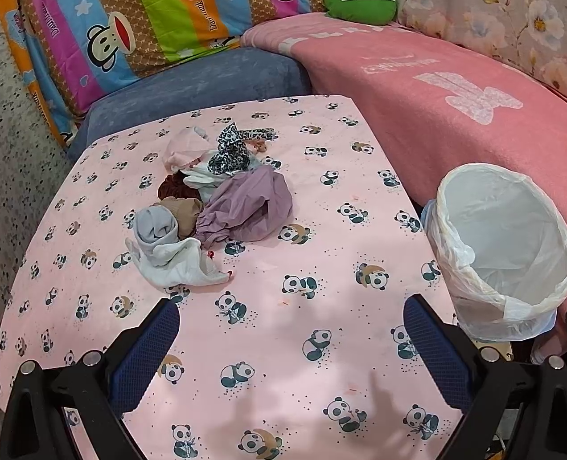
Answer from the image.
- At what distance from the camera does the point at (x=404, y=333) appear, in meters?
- 0.227 meters.
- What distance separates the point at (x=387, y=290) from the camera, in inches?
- 10.1 inches.
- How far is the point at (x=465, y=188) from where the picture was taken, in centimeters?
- 35.5 centimeters.
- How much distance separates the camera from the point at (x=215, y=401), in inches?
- 8.1 inches.
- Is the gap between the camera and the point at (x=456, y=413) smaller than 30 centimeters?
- Yes.
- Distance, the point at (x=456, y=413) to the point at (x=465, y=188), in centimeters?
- 32.4 centimeters.
